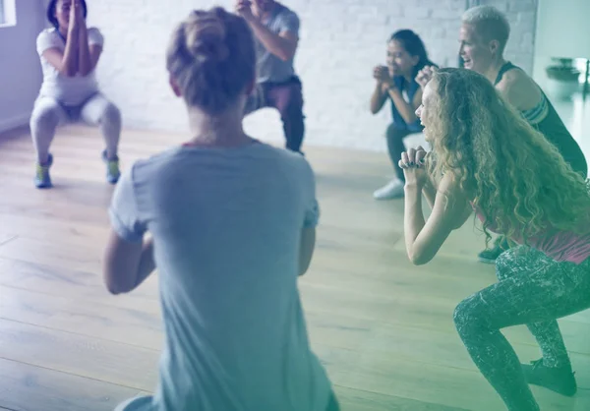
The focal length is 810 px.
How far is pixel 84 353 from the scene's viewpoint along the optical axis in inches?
98.8

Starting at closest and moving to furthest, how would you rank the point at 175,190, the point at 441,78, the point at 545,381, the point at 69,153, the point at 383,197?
1. the point at 175,190
2. the point at 441,78
3. the point at 545,381
4. the point at 383,197
5. the point at 69,153

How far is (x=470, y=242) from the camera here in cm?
353

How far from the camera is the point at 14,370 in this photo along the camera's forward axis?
7.86 feet

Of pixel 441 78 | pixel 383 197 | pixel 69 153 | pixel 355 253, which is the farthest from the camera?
pixel 69 153

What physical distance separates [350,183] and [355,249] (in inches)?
40.7

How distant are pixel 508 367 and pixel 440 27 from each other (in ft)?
10.5

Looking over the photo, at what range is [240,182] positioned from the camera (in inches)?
44.6

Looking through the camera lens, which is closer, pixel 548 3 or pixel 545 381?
pixel 545 381

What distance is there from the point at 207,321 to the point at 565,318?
77.5 inches

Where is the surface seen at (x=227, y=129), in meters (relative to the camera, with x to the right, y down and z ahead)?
(-0.10, -0.11, 1.18)

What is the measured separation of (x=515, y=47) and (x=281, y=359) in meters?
3.83

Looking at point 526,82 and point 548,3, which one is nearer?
point 526,82

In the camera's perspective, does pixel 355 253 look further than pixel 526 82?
Yes

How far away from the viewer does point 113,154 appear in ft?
14.3

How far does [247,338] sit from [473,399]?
1290mm

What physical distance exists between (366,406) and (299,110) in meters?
2.36

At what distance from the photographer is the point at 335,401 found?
1.30m

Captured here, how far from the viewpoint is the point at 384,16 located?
4.89 metres

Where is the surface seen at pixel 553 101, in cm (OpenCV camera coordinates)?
(152, -61, 478)

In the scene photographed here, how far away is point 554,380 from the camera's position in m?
2.30

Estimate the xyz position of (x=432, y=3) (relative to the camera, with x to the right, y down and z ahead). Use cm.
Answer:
(81, -119, 477)

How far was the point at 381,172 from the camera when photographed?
4.64m
